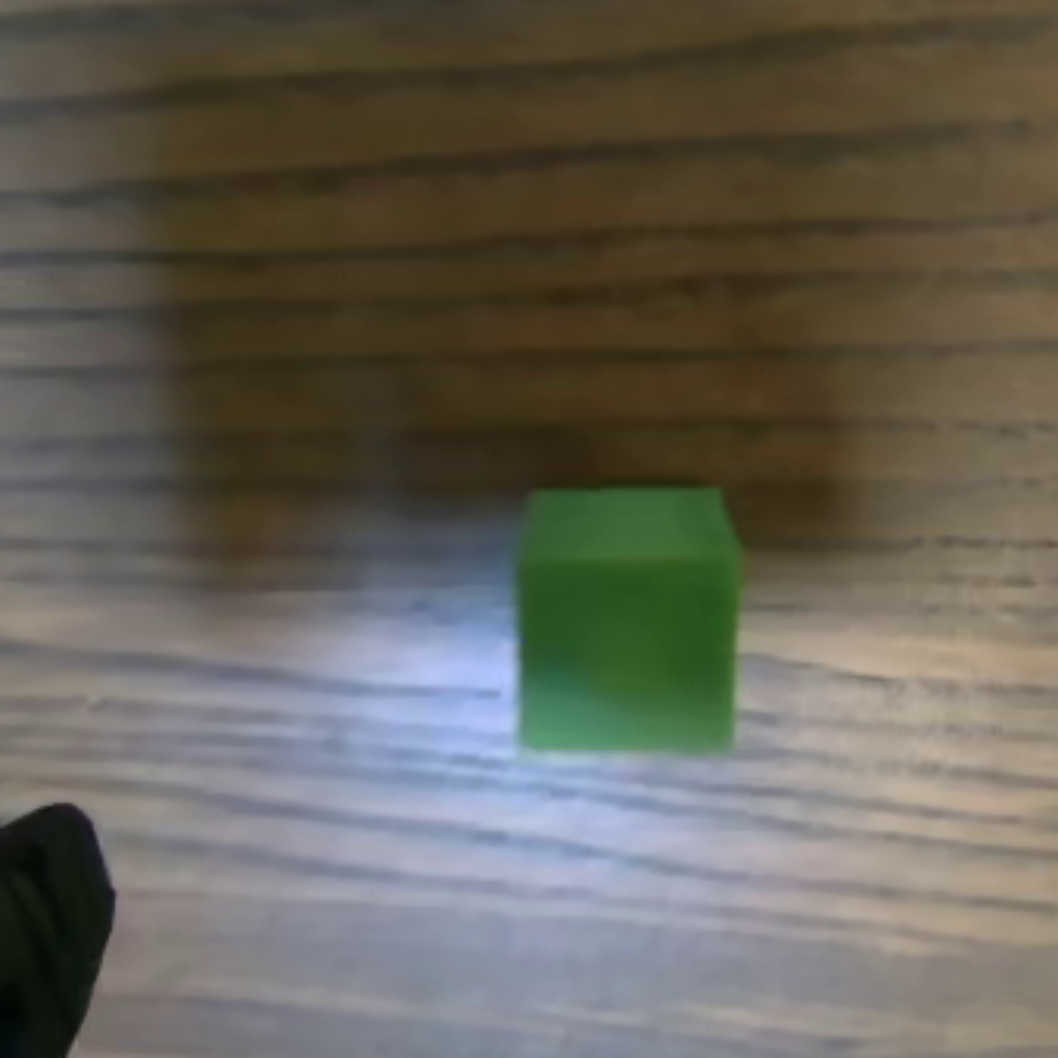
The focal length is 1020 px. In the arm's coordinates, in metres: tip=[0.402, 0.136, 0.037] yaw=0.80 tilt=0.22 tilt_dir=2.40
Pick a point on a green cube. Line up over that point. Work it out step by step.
Green cube: pixel (627, 620)
Where the gripper would land: (603, 749)
Error right in the image ~ 0.003 m
Error up in the image ~ 0.017 m
Image right, in the arm's axes = (cos(yaw), sin(yaw)) = (cos(0.80), sin(0.80)) = (0.697, 0.717)
Image up, in the arm's axes = (-sin(yaw), cos(yaw)) = (-0.717, 0.697)
Move = error right * image right + error up * image up = 0.003 * (0.697, 0.717) + 0.017 * (-0.717, 0.697) = (-0.010, 0.014) m
Goal = tip + move = (0.402, 0.136) + (-0.010, 0.014) = (0.392, 0.150) m
Length of the move = sqrt((-0.010)**2 + 0.014**2) = 0.017 m
Lined up to begin with (within 0.02 m)? 0.017 < 0.02, so yes
